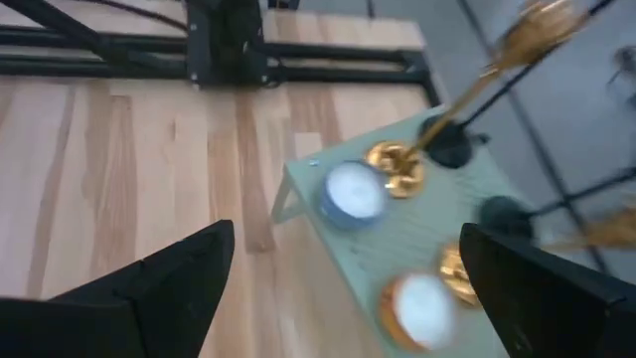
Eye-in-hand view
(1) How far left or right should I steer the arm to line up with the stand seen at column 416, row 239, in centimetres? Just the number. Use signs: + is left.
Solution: -8.5
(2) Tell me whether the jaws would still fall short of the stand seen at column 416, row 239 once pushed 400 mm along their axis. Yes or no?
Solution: no
